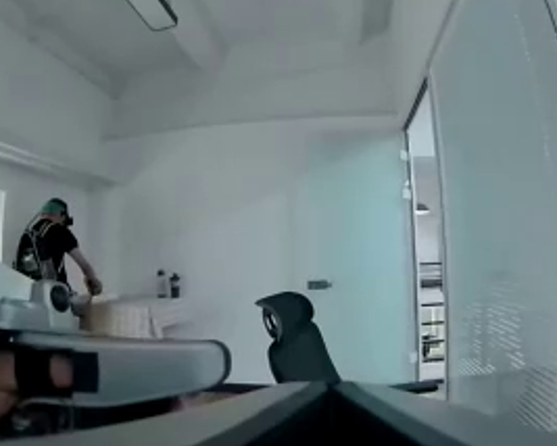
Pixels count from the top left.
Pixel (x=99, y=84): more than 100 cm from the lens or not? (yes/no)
Yes
